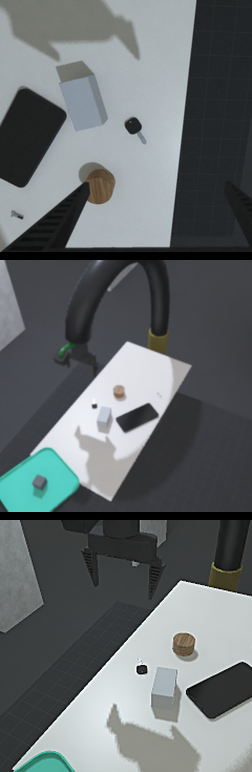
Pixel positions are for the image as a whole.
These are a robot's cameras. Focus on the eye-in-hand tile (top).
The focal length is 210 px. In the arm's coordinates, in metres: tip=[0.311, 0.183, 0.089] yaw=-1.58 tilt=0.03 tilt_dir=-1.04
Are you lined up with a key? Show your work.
Key: pixel (135, 129)
Where the gripper would land: (153, 121)
Offset right in the image ≈ -0.027 m
Offset up in the image ≈ -0.009 m
Image right, in the arm's axes = (cos(yaw), sin(yaw)) = (cos(-1.58), sin(-1.58)) = (-0.009, -1.000)
Image up, in the arm's axes = (-sin(yaw), cos(yaw)) = (1.000, -0.009)
Move = offset right · image right + offset up · image up = -0.027 · (-0.009, -1.000) + (-0.009) · (1.000, -0.009) = (-0.009, 0.027) m
New position = tip + move = (0.311, 0.183) + (-0.009, 0.027) = (0.302, 0.210) m
Distance to move = √((-0.009)² + 0.027²) = 0.028 m
Lined up (within 0.02 m)? 0.028 ≥ 0.02, so no
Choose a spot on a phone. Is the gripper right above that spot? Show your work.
Phone: pixel (23, 138)
Where the gripper would land: (153, 121)
Offset right in the image ≈ -0.188 m
Offset up in the image ≈ -0.021 m
Image right, in the arm's axes = (cos(yaw), sin(yaw)) = (cos(-1.58), sin(-1.58)) = (-0.009, -1.000)
Image up, in the arm's axes = (-sin(yaw), cos(yaw)) = (1.000, -0.009)
Move = offset right · image right + offset up · image up = -0.188 · (-0.009, -1.000) + (-0.021) · (1.000, -0.009) = (-0.019, 0.188) m
New position = tip + move = (0.311, 0.183) + (-0.019, 0.188) = (0.292, 0.371) m
Distance to move = √((-0.019)² + 0.188²) = 0.189 m
Lined up (within 0.02 m)? 0.189 ≥ 0.02, so no
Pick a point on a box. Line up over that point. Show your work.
Box: pixel (84, 102)
Where the gripper would land: (153, 121)
Offset right in the image ≈ -0.087 m
Offset up in the image ≈ 0.036 m
Image right, in the arm's axes = (cos(yaw), sin(yaw)) = (cos(-1.58), sin(-1.58)) = (-0.009, -1.000)
Image up, in the arm's axes = (-sin(yaw), cos(yaw)) = (1.000, -0.009)
Move = offset right · image right + offset up · image up = -0.087 · (-0.009, -1.000) + 0.036 · (1.000, -0.009) = (0.037, 0.087) m
New position = tip + move = (0.311, 0.183) + (0.037, 0.087) = (0.348, 0.270) m
Distance to move = √(0.037² + 0.087²) = 0.095 m
Lined up already (within 0.02 m)? 0.095 ≥ 0.02, so no
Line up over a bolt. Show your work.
Bolt: pixel (16, 216)
Where the gripper would land: (153, 121)
Offset right in the image ≈ -0.225 m
Offset up in the image ≈ -0.156 m
Image right, in the arm's axes = (cos(yaw), sin(yaw)) = (cos(-1.58), sin(-1.58)) = (-0.009, -1.000)
Image up, in the arm's axes = (-sin(yaw), cos(yaw)) = (1.000, -0.009)
Move = offset right · image right + offset up · image up = -0.225 · (-0.009, -1.000) + (-0.156) · (1.000, -0.009) = (-0.154, 0.226) m
New position = tip + move = (0.311, 0.183) + (-0.154, 0.226) = (0.157, 0.409) m
Distance to move = √((-0.154)² + 0.226²) = 0.273 m
Lined up already (within 0.02 m)? 0.273 ≥ 0.02, so no
